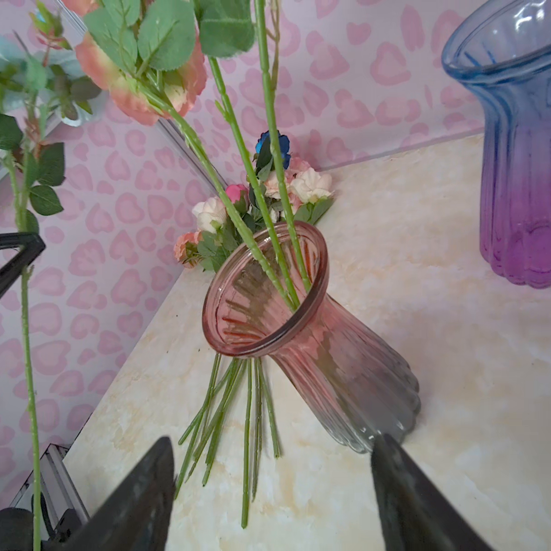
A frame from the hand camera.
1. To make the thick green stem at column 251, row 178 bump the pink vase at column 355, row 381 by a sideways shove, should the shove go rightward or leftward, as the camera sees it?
rightward
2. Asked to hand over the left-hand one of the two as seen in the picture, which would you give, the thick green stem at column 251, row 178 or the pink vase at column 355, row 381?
the thick green stem
